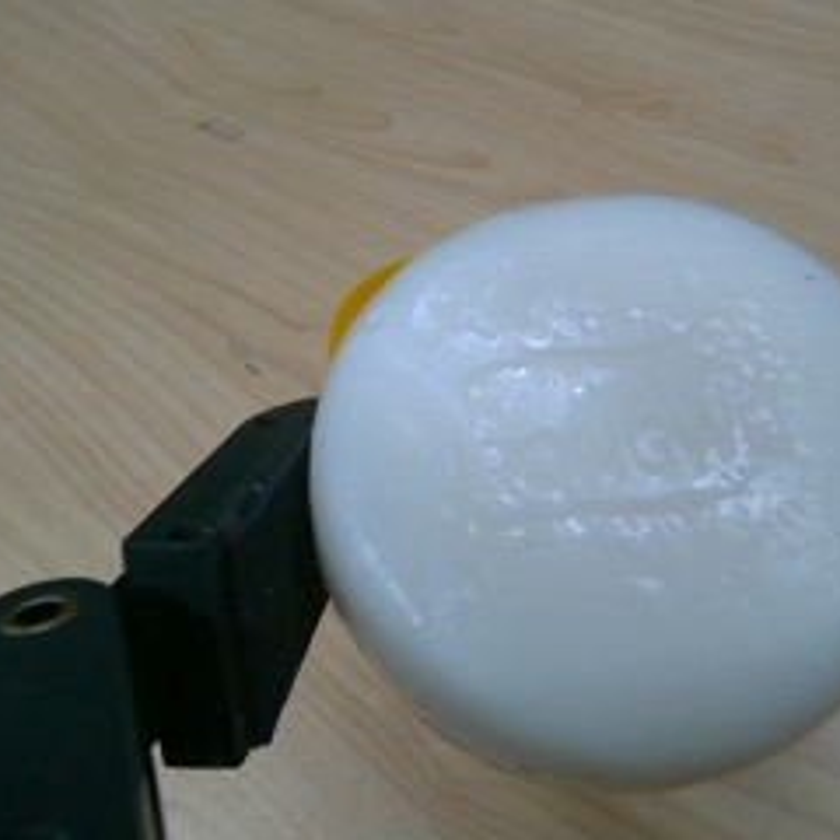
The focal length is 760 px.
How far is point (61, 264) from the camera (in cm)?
27.9
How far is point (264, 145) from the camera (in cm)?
30.4
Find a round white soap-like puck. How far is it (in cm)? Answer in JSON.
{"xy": [624, 463], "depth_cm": 7.1}
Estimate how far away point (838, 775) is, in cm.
16.7
